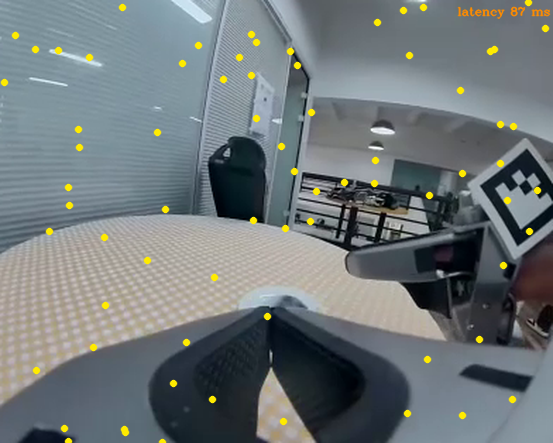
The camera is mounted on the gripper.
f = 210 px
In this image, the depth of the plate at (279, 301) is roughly 370 millimetres.
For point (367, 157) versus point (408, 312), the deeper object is point (367, 157).
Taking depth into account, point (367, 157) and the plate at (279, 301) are 4460 millimetres apart.
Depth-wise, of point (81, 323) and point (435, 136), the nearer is point (81, 323).
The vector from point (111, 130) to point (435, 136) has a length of 4918 millimetres.
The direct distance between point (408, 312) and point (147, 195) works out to 1027 millimetres.
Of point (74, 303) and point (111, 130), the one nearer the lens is point (74, 303).
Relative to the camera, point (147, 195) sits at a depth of 867 millimetres.
